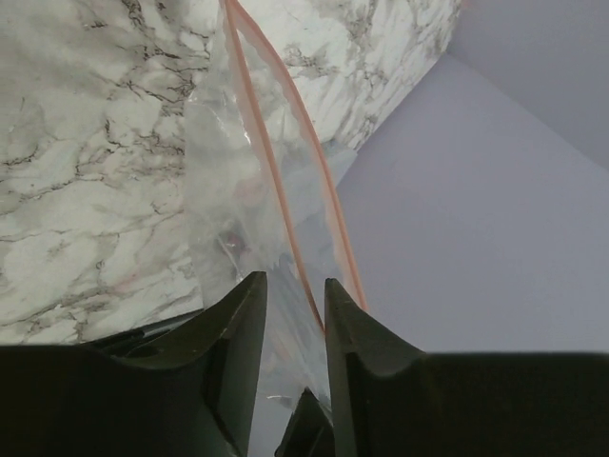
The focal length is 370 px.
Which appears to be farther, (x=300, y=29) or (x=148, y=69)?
(x=300, y=29)

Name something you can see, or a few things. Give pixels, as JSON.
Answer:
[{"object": "pink zipper", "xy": [281, 191]}]

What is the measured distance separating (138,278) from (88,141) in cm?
22.4

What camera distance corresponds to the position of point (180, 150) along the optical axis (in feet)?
1.002

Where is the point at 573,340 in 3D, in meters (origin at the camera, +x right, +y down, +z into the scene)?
(0.521, 0.210, 0.721)

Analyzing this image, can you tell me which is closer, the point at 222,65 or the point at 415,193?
the point at 222,65

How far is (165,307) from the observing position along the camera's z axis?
0.547 m

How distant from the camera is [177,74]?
9.57 inches

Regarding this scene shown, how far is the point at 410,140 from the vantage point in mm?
796

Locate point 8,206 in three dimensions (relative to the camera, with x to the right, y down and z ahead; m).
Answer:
(-0.173, -0.016, 0.213)

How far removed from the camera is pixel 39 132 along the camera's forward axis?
0.196 m

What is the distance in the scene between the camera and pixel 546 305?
0.735 meters

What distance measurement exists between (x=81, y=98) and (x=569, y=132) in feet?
2.689

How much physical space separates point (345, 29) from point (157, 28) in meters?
0.226

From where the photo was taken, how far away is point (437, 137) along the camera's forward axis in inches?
30.98

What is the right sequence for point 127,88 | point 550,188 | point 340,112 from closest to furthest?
point 127,88 < point 340,112 < point 550,188

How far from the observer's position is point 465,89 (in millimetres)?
782

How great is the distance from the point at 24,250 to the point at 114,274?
121 millimetres
